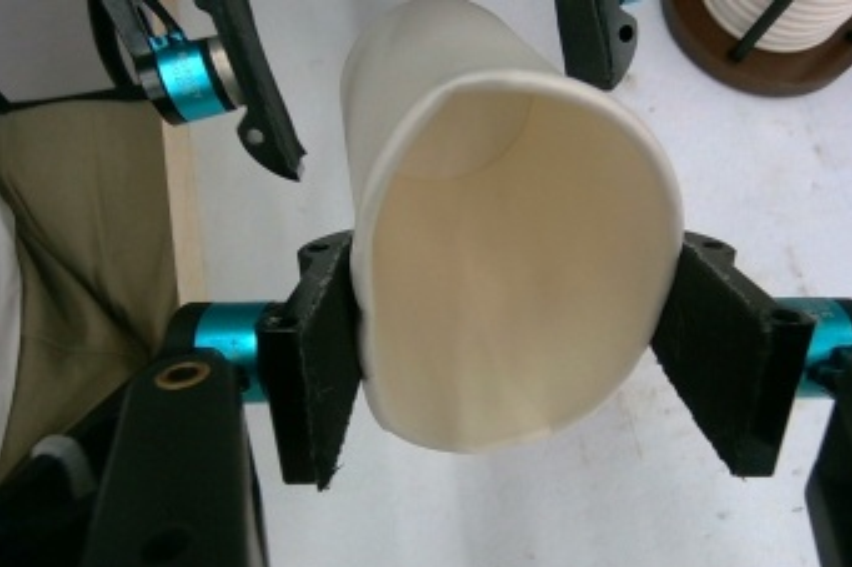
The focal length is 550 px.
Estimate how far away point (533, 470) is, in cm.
22.2
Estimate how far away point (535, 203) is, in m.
0.146
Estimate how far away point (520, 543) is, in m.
0.215
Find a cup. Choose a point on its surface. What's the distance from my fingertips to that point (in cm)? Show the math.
Where the fingertips would meet: at (509, 330), depth ~ 11.2 cm
Cup: at (515, 198), depth ~ 15.6 cm
Ahead = object depth - fingertip depth = 15.6 - 11.2 = 4.4 cm
Right of the fingertips ~ 0.5 cm
Down from the fingertips ~ -3.5 cm
Straight-line distance = sqrt(ahead**2 + right**2 + down**2) = sqrt(4.4**2 + 0.5**2 + (-3.5)**2) = 5.6 cm
